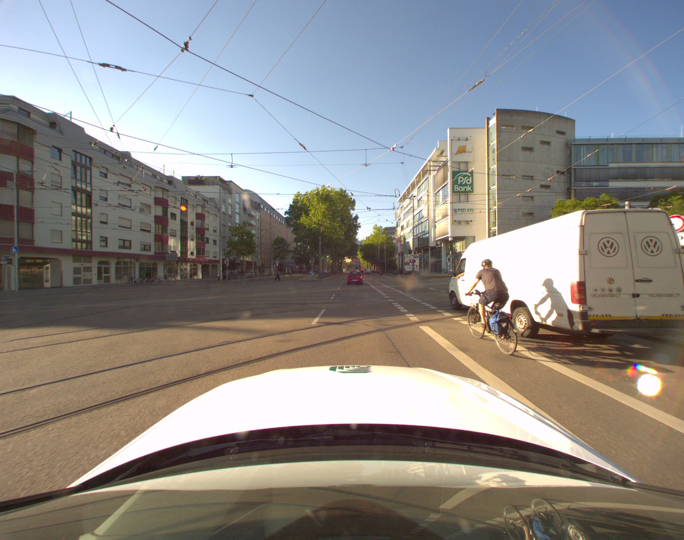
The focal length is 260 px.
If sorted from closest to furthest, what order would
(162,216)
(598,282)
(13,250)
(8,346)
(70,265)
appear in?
(598,282)
(8,346)
(13,250)
(70,265)
(162,216)

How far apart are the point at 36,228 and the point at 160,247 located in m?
17.2

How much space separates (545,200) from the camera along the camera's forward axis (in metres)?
39.1

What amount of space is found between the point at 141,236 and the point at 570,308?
152ft

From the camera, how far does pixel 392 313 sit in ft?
29.8

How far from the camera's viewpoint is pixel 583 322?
4.29m

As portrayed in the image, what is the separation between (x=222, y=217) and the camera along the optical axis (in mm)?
60603

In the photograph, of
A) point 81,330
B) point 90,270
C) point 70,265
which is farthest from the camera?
point 90,270

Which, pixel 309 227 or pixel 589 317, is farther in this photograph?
pixel 309 227

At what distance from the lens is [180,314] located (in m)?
9.14

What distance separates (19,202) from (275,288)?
2350 centimetres

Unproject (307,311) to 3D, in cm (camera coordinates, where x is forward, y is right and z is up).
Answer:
(971, -151, -160)

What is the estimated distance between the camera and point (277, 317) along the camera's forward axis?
8432mm

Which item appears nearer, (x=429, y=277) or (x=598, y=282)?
(x=598, y=282)

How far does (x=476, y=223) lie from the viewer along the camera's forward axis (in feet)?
142

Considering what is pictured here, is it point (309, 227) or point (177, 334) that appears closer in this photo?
point (177, 334)

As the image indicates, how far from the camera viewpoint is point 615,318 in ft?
13.6

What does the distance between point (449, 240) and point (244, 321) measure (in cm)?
5078

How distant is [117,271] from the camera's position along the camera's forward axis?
1382 inches

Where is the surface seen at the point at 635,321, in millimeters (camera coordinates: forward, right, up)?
(4122, 4649, -850)

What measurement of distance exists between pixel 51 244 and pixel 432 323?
3655cm

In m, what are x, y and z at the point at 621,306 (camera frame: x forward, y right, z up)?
(4.16, 4.47, -0.61)

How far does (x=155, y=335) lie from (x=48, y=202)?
3193cm
